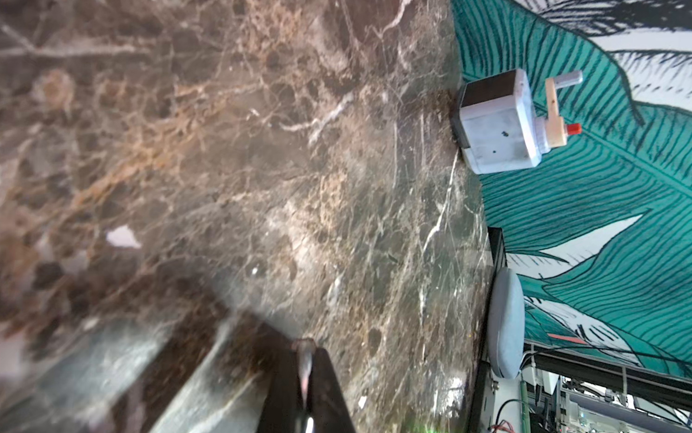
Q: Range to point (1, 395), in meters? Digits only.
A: 0.057
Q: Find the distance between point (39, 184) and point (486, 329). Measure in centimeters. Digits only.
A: 47.5
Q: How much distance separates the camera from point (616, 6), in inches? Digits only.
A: 13.2
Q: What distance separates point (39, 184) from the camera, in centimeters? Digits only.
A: 5.9
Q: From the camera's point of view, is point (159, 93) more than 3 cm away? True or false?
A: true
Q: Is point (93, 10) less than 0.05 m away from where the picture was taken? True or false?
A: false
